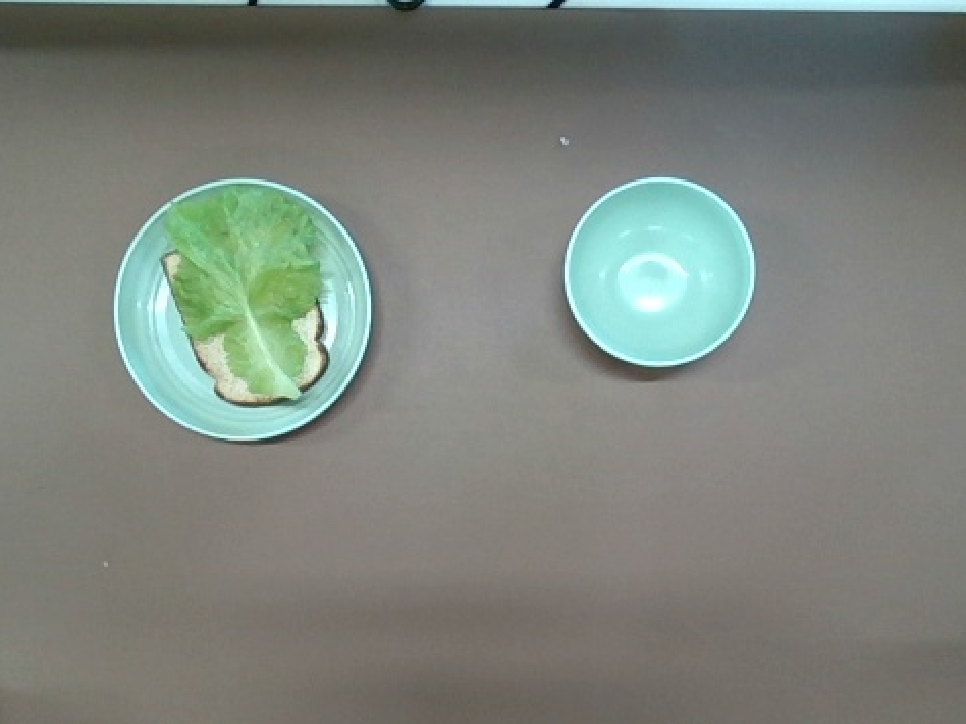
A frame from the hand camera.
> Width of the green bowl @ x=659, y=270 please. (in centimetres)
13.6
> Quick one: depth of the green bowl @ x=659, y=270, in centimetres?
60.2
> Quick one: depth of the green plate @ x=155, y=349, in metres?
0.616
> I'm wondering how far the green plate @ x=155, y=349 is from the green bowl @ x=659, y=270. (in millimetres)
395
